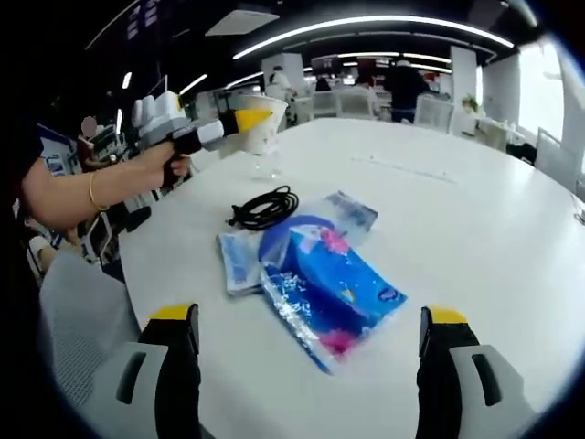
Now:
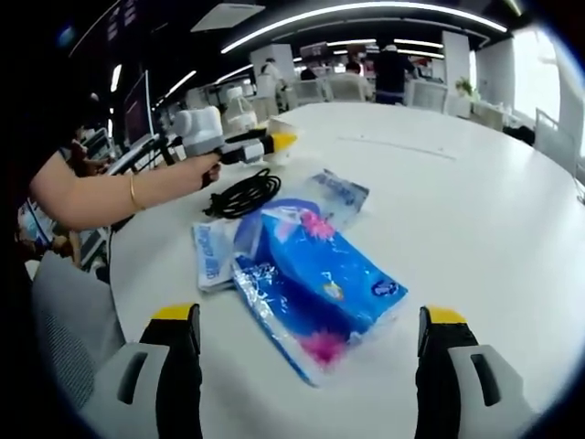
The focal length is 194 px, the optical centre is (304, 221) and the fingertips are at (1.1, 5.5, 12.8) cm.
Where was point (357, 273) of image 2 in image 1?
[367, 282]
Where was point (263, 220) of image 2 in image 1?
[291, 236]
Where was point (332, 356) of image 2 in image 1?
[346, 349]
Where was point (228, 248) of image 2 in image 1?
[253, 257]
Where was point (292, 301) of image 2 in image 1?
[313, 304]
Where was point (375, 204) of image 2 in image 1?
[383, 224]
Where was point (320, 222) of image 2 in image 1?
[337, 239]
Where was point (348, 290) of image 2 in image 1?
[359, 295]
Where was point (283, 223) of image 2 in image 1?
[307, 239]
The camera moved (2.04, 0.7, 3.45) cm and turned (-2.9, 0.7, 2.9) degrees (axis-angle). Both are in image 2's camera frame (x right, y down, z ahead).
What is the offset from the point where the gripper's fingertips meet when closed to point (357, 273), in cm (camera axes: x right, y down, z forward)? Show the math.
Match in image 1: (367, 282)
Lens distortion: small
With the camera's turn undone = (367, 282) rotated by (2.9, -0.7, -2.9) degrees = (366, 268)
Parallax in x = 366 − 357 = 9 px, too small to triangulate
Depth ≈ 15.4 cm
Right of the camera ≈ 4.5 cm
Down from the camera ≈ 4.3 cm
From the fingertips = (right, down, depth) − fingertips = (4.5, 4.3, 15.4) − (1.1, 5.5, 12.8) = (3.4, -1.2, 2.6) cm
Is that point where the fingertips would close? no
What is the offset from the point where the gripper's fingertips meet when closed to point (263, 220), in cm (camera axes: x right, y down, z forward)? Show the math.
Match in image 1: (291, 236)
Lens distortion: small
With the camera's turn undone = (291, 236) rotated by (2.9, -0.7, -2.9) degrees = (289, 227)
Parallax in x = 289 − 263 = 26 px
Pixels from centre = 289 − 304 = -15 px
Depth = (focal length × move right − pixels from centre × move ahead) ÷ parallax = (194 × 2.04 − (-15) × 3.45) ÷ 26 = (395.76 − (-51.75)) ÷ 26 = 447.51 ÷ 26 = 17.2 cm
Right of the camera = (x − centre x) × depth ÷ focal length = (263 − 304) × 17.2 ÷ 194 = -3.6 cm
Down from the camera = (y − centre y) × depth ÷ focal length = (220 − 221) × 17.2 ÷ 194 = -0.1 cm
From the fingertips = (right, down, depth) − fingertips = (-3.6, -0.1, 17.2) − (1.1, 5.5, 12.8) = (-4.7, -5.6, 4.4) cm
Is that point where the fingertips would close? no
